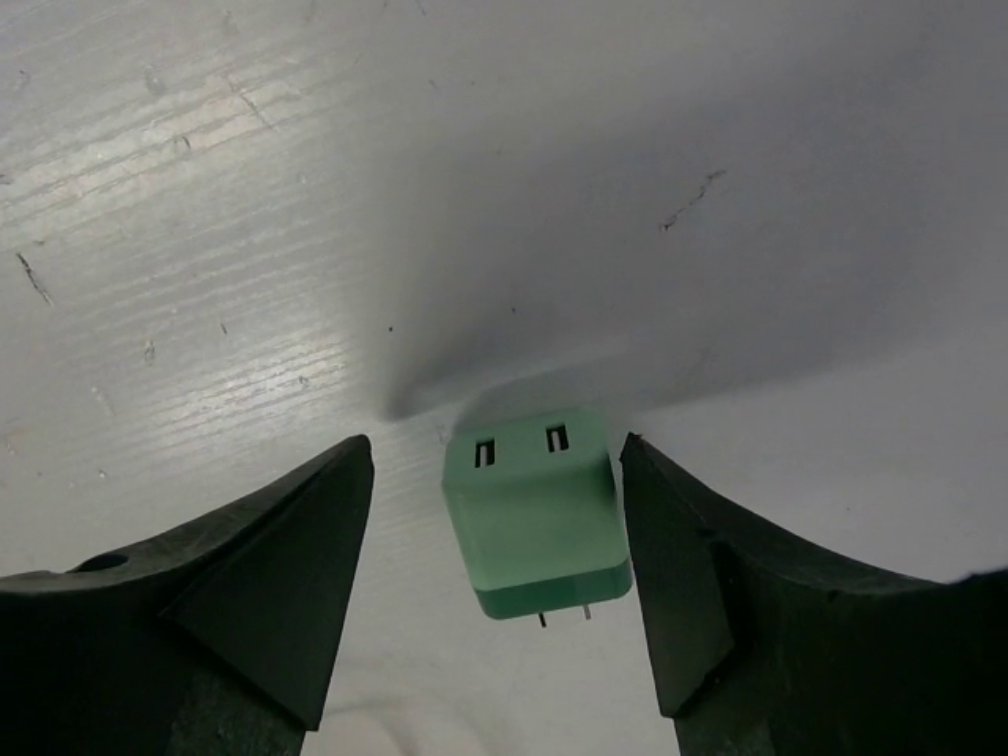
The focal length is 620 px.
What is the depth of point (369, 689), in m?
0.21
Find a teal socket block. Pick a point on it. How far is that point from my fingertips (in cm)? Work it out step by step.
Where the fingertips would meet: at (494, 451), depth ≈ 14.9 cm
Teal socket block: at (529, 487), depth ≈ 13.7 cm
Forward = object depth − fingertip depth = 13.7 − 14.9 = -1.2 cm
Right of the fingertips ≈ 0.8 cm
Down from the fingertips ≈ 0.6 cm
Distance = √(forward² + right² + down²) = √((-1.2)² + 0.8² + 0.6²) = 1.6 cm
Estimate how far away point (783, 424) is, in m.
0.17
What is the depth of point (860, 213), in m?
0.14
